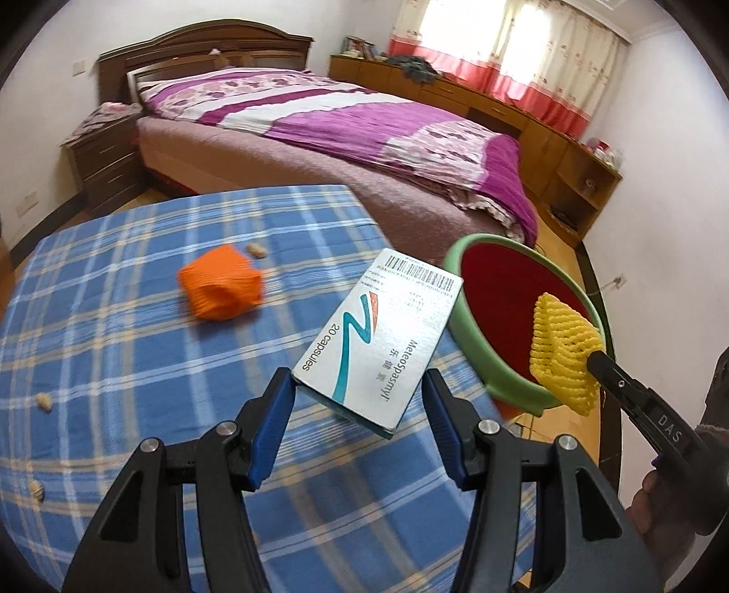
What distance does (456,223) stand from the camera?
2.141 feet

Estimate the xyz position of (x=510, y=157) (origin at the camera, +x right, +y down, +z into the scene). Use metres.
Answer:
(0.718, -0.697, 1.084)

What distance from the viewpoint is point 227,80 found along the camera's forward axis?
125.6cm

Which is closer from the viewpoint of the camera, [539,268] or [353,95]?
[539,268]

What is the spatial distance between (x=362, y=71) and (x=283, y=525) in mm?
3536

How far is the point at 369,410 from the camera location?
100 mm

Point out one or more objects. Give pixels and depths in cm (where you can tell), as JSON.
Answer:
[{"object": "nightstand", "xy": [110, 155]}, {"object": "blue plaid table", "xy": [137, 365], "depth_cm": 17.7}, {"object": "orange foam net", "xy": [219, 288]}, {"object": "bed", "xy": [365, 128], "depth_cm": 78.4}, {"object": "white medicine box", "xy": [378, 338], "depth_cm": 12.0}]

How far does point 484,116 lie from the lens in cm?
218.3

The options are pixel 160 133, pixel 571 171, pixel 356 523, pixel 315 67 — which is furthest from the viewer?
pixel 315 67

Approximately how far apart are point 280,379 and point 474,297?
386mm

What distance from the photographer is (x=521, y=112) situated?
6.421 ft

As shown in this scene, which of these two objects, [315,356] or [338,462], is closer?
[315,356]

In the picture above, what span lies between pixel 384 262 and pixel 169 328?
199 millimetres

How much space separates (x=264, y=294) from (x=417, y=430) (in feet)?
0.599

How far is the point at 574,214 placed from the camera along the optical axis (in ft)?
6.342

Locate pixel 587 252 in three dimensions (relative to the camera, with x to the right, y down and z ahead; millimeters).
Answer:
(1784, -387, 1647)

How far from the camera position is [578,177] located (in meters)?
1.726

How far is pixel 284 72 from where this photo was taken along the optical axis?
1.663 metres
